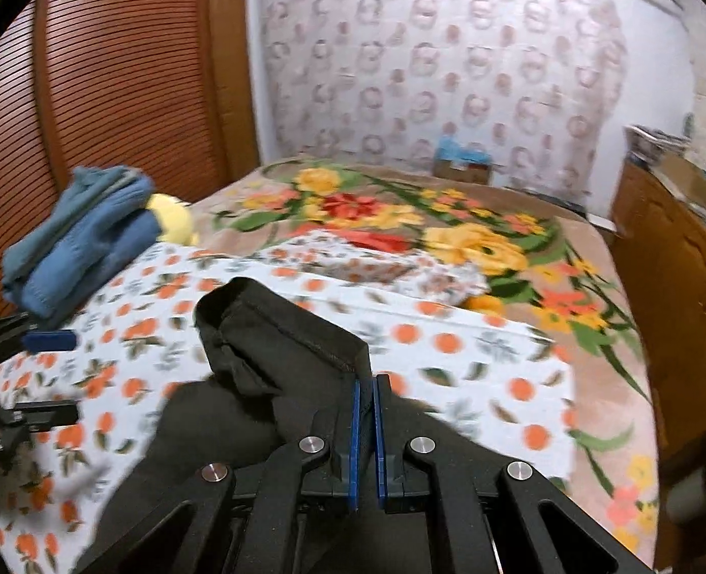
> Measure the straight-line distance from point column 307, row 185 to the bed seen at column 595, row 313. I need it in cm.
Around 103.8 centimetres.
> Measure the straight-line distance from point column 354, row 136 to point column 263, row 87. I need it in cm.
Around 78.2 centimetres.
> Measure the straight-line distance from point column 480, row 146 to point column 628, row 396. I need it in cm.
Around 160.6 centimetres.
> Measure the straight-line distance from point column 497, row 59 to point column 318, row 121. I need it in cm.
Around 120.7 centimetres.
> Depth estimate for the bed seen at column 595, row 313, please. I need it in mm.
Around 612 millimetres.
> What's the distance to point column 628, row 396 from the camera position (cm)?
Around 42.5 centimetres.
